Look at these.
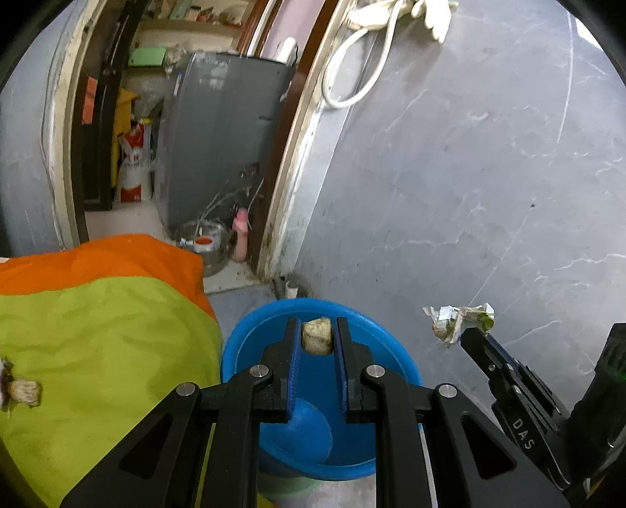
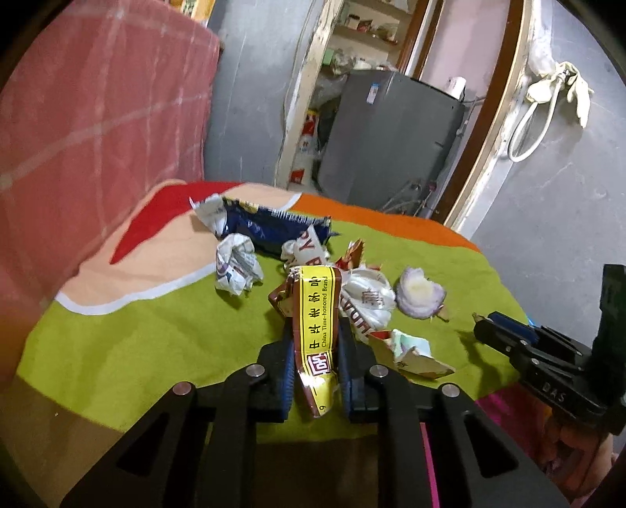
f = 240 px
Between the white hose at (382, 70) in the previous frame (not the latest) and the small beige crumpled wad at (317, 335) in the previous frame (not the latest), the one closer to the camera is the small beige crumpled wad.
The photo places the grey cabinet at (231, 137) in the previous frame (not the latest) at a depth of 86.9 centimeters.
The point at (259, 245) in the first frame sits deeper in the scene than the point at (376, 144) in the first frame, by 31.2 centimeters.
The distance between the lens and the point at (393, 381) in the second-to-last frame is 6.6 centimeters.
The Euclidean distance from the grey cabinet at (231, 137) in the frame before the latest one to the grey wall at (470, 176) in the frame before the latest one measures 89.2 centimeters.
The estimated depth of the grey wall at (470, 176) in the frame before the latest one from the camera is 42.8 centimeters.
